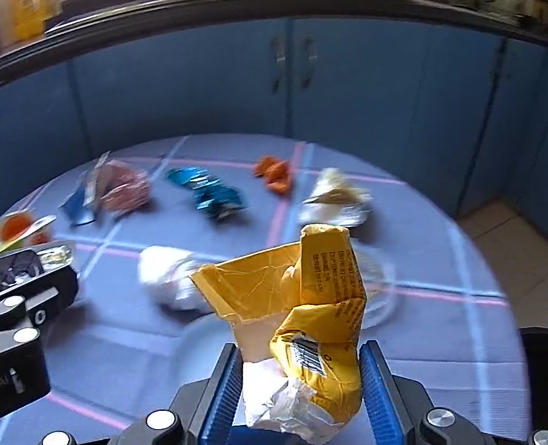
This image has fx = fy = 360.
From where the picture was taken, pixel column 102, row 236 is about thirty-three centimetres away.
Measured point to point, pixel column 135, row 227 and pixel column 102, row 236 are three centimetres apart.
When pixel column 467, row 138 and pixel column 135, row 227 are compared by camera distance, the farther is pixel column 467, row 138.
Pixel column 439, row 391 and pixel column 435, row 212 sit about twenty centimetres from each other.
The estimated depth of pixel column 223, row 416 from the camera is nine centimetres.
A string stretched from pixel column 467, row 138 to pixel column 223, row 416 would measure one hundred fifteen centimetres.
Looking at pixel column 439, row 391 and pixel column 435, row 212, the camera sits closer to pixel column 439, row 391.
Pixel column 378, row 248 appears at a camera distance of thirty-one centimetres.
